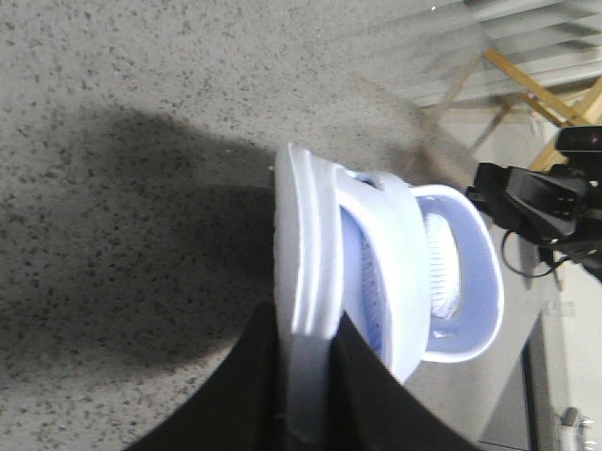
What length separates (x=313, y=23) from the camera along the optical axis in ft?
1.050

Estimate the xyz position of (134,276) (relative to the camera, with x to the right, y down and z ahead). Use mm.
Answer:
(-66, 28, 184)

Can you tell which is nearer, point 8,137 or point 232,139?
point 8,137

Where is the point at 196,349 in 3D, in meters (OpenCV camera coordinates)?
(-0.047, 0.064, 0.210)

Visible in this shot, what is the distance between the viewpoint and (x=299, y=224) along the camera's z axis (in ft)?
0.364

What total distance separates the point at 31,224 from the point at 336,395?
0.385ft

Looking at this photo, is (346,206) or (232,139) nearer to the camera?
(346,206)

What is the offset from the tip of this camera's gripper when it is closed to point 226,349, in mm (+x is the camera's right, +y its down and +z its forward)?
(-36, 36, 108)

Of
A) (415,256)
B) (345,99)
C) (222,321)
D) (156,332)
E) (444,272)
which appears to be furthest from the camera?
(345,99)

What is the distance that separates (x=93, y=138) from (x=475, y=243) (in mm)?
194

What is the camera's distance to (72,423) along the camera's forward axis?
16.0 centimetres

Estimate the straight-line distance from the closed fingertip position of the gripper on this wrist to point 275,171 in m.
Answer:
0.053

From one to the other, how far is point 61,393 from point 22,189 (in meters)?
0.069

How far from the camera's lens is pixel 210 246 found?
0.726ft

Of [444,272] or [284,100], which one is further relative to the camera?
[284,100]

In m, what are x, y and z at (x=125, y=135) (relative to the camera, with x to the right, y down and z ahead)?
(-0.070, -0.028, 0.185)

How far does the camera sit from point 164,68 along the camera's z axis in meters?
0.204

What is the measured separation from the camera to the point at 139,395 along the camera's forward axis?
0.601 feet

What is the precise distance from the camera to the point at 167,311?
197mm

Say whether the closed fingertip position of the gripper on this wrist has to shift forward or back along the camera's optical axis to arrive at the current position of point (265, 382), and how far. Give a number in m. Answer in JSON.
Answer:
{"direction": "back", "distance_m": 0.035}

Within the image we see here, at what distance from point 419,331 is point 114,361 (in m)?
0.113

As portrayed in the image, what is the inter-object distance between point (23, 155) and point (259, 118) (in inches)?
5.19

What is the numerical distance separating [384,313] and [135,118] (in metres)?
0.124

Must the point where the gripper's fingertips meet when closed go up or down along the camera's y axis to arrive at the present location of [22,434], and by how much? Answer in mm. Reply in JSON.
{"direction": "down", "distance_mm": 38}

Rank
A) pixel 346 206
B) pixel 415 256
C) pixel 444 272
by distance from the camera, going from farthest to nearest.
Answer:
pixel 444 272 → pixel 415 256 → pixel 346 206

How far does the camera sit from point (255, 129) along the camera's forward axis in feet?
0.844

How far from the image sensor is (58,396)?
6.17 inches
